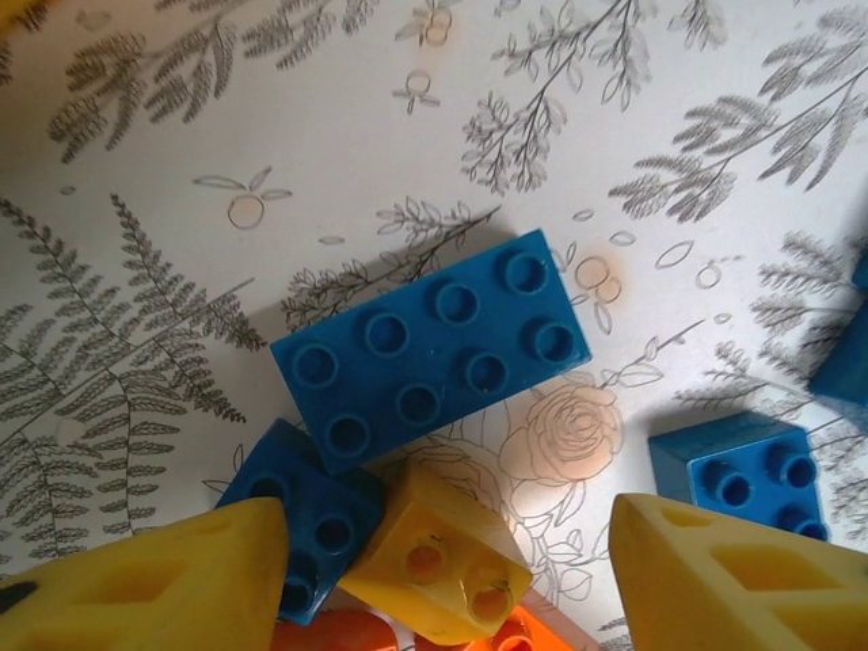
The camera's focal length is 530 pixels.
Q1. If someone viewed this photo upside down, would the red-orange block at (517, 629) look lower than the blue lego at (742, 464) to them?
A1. no

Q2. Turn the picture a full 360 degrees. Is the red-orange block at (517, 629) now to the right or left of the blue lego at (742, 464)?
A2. left

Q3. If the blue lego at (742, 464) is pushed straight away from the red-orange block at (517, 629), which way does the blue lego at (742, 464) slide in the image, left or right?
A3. right

